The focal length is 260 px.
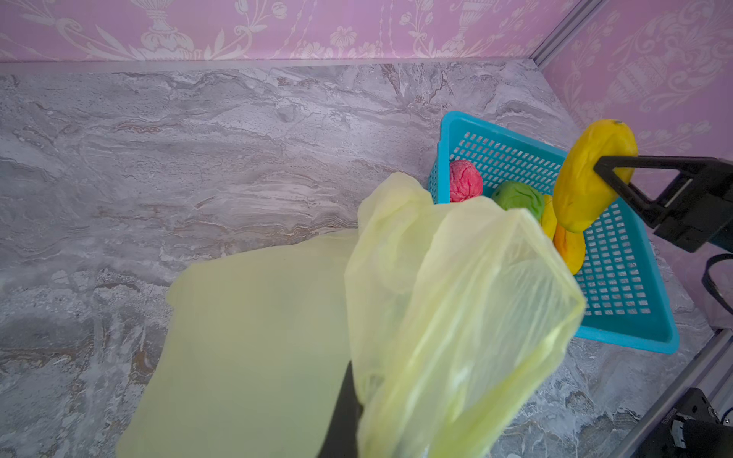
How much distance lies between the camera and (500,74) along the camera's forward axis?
0.630 metres

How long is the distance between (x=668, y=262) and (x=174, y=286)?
923 millimetres

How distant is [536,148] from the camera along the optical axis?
1.301 ft

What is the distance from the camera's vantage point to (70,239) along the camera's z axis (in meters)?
0.277

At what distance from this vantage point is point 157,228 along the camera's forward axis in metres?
0.304

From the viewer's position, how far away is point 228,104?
1.272ft

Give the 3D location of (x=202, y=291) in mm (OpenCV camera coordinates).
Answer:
(-184, 71, 292)

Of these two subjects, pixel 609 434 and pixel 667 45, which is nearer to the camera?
pixel 609 434

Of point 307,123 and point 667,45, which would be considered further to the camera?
point 667,45

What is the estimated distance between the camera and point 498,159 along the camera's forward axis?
417 mm

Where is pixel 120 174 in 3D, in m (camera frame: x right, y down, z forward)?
(-0.296, -0.057, 0.312)

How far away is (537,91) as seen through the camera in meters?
0.651

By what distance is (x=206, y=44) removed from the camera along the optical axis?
15.86 inches

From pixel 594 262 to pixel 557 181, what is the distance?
21.0cm

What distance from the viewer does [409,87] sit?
51.6 centimetres

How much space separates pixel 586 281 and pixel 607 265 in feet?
0.127

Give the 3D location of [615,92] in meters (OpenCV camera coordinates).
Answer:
(0.608, -0.296, 0.618)

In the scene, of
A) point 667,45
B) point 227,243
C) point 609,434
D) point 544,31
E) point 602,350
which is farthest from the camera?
point 544,31

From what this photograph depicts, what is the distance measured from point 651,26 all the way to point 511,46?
0.861 ft

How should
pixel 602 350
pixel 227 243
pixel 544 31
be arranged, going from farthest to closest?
pixel 544 31
pixel 602 350
pixel 227 243

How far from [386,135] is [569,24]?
0.605 m

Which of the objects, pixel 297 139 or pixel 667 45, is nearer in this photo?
pixel 297 139

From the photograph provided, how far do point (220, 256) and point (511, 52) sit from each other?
81.7cm
